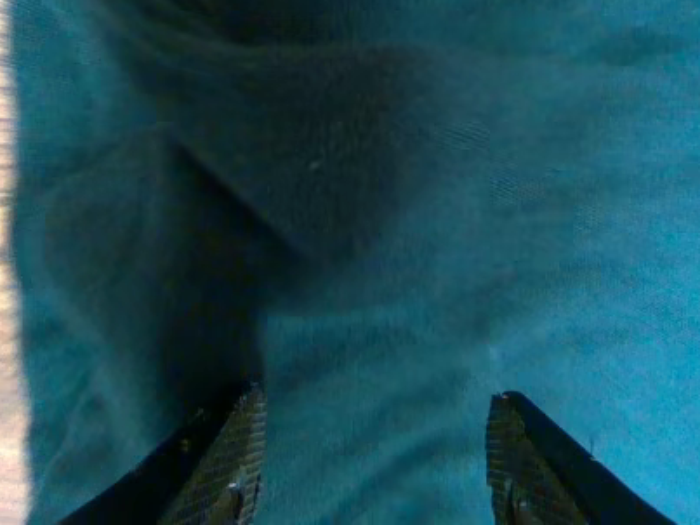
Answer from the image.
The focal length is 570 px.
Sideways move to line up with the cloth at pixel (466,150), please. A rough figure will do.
right by 17 millimeters

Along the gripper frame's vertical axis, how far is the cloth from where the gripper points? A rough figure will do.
up by 36 millimeters

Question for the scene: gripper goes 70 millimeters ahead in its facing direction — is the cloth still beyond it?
no

